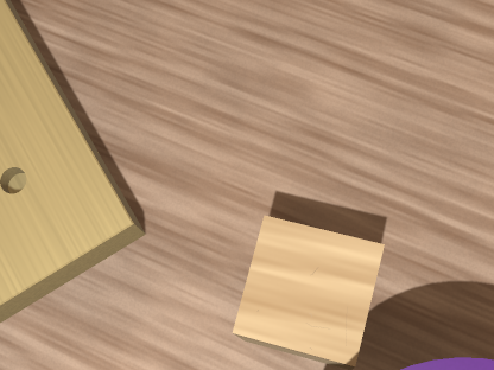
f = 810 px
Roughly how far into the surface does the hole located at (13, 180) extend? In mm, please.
8
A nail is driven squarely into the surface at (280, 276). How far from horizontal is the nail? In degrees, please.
90
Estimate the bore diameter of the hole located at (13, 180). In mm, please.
9
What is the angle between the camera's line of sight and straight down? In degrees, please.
15
